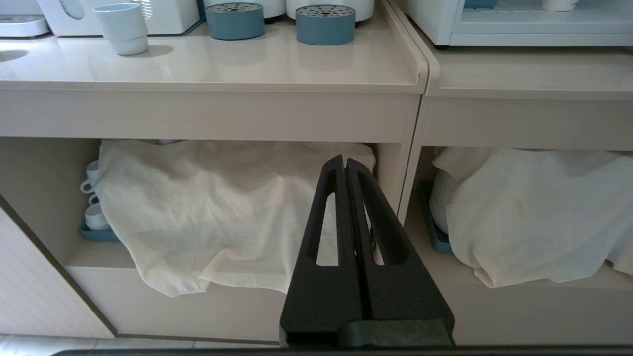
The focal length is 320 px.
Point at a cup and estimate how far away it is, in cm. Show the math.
Position in the image: (119, 16)
Edge pixels: (103, 35), (145, 21)
Size in pixels = √((145 − 103)² + (35 − 21)²) = 44 px
True size ≈ 7.3 cm
Distance = focal length × true size ÷ size in pixels = 320 × 7.3 ÷ 44 = 53.1 cm
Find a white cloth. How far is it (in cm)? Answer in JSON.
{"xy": [205, 199], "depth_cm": 77.1}
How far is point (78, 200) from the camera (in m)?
0.86
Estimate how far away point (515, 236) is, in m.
0.75
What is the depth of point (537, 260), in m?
0.75
